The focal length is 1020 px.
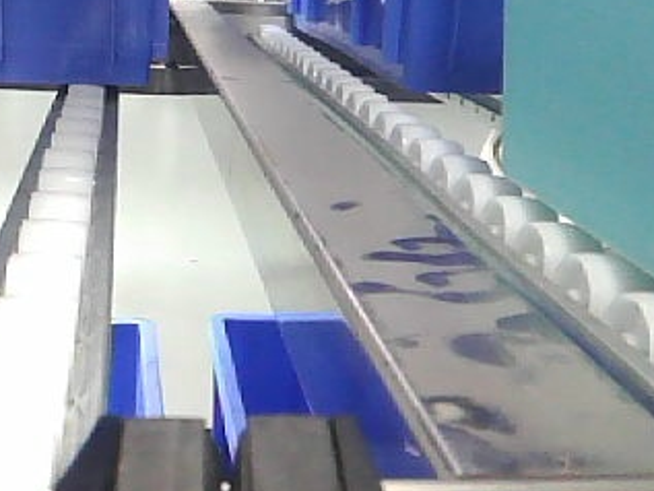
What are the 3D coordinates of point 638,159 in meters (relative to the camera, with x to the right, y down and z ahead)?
(0.097, -0.027, 0.336)

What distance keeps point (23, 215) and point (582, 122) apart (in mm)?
208

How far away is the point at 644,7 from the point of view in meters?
0.334

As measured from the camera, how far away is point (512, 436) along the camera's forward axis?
0.718 feet

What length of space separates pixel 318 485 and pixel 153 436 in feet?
0.060

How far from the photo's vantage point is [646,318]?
0.313 meters

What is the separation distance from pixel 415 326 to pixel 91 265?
12.0cm

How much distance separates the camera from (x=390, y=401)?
0.776 ft

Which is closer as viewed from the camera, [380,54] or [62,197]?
[62,197]

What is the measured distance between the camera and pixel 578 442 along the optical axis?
0.224 m

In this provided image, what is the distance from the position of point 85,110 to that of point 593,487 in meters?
0.440

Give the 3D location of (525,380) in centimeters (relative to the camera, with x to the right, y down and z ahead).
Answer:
(4.5, 3.1, 24.7)

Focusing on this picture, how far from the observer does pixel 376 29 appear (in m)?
0.719

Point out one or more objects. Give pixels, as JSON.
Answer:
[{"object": "flat metal divider", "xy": [395, 260]}]

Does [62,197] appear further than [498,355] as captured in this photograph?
Yes

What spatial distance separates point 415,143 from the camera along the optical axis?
509 mm

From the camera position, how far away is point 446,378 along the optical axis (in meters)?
0.241

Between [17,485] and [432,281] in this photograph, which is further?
[432,281]
